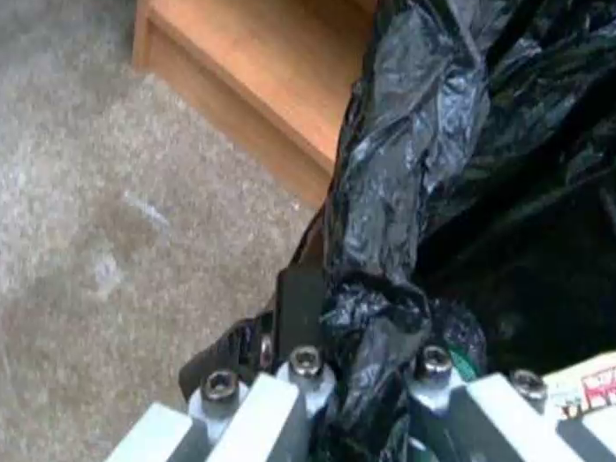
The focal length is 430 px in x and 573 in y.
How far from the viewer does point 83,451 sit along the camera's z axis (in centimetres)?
30.0

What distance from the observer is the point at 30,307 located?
1.092ft

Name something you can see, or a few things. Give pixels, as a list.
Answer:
- black liner [498, 120]

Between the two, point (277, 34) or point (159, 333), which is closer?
point (159, 333)

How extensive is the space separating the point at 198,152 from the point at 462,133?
399 millimetres

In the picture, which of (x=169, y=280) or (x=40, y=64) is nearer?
(x=169, y=280)

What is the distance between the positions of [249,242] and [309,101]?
5.63 inches

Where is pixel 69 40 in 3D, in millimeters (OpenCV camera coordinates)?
(-270, -161, 489)

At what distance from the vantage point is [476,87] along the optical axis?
132 millimetres

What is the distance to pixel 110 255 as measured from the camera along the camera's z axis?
0.38 metres

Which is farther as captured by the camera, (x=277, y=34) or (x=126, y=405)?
(x=277, y=34)

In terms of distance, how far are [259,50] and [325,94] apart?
0.280 ft

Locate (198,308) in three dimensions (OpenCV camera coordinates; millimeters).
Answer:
(-100, 54, 392)

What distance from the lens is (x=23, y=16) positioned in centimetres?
47.7

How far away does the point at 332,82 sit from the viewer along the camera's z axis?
0.54m

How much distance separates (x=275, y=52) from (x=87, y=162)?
0.746 ft

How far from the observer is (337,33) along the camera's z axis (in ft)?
1.98

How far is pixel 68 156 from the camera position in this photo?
414 mm
